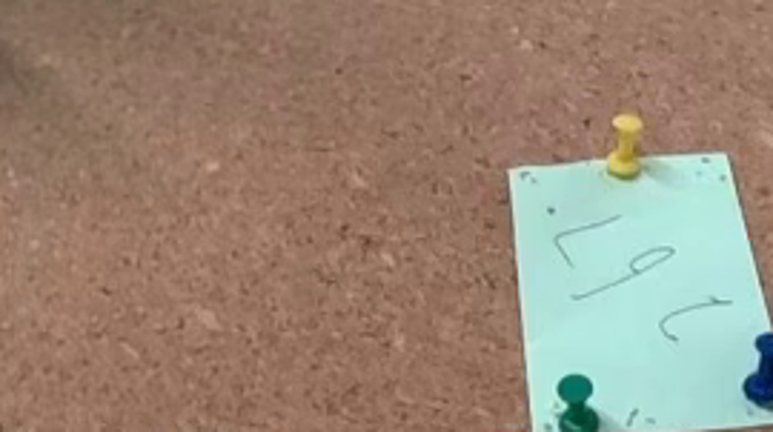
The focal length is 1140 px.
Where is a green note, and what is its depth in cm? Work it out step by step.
Position in the image: (651, 298)
Edge pixels: (523, 308), (759, 286)
Span in the image = √((759 - 523)² + (308 - 286)²) = 237 px
Actual span ≈ 5.0 cm
Distance from the camera = focal length × actual span / span in the image = 1140 × 5.0 / 237 = 24.1 cm
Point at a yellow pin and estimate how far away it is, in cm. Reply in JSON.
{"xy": [622, 138], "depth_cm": 25.4}
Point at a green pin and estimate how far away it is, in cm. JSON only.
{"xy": [579, 410], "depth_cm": 21.9}
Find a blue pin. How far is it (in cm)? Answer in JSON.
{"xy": [765, 370], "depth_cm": 22.0}
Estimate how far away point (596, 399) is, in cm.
22.3
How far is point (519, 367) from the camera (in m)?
0.229
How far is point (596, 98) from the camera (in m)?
0.274
